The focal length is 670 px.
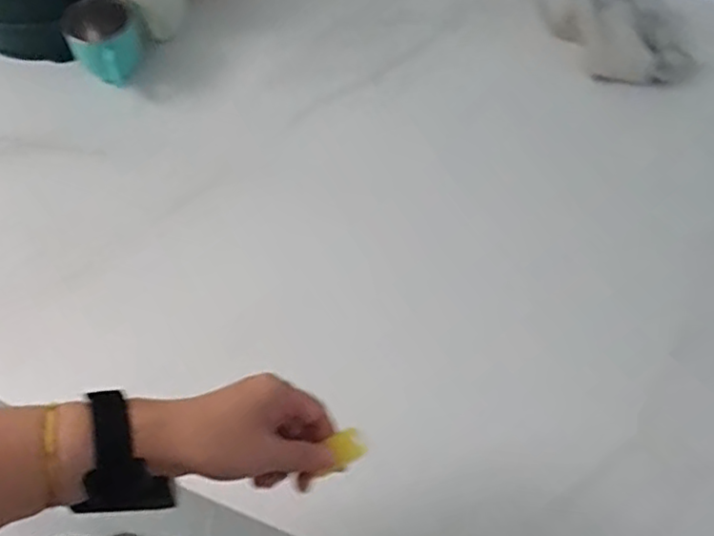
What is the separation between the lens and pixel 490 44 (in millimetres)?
815

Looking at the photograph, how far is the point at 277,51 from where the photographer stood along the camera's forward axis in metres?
0.78

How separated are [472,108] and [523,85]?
2.51 inches

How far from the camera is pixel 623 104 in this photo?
2.547 feet

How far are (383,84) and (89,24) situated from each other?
341mm

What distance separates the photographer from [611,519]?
0.57 meters

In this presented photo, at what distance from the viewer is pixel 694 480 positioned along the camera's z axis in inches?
23.02

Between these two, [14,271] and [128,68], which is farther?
[128,68]

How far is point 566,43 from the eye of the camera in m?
0.81

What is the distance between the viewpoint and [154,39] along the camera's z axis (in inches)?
30.81

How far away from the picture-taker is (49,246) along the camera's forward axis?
68.8 centimetres

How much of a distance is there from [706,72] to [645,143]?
0.11 metres

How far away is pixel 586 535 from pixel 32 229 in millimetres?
614

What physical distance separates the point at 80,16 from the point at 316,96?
0.923 ft

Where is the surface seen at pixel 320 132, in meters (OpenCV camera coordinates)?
(-0.045, -0.149, 0.742)

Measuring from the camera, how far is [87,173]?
2.374 feet

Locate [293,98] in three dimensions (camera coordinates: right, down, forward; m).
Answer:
(-0.077, -0.191, 0.754)

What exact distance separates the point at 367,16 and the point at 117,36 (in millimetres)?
291

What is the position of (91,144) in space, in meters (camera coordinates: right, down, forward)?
(-0.311, -0.144, 0.738)

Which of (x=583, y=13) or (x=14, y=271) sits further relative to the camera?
(x=583, y=13)
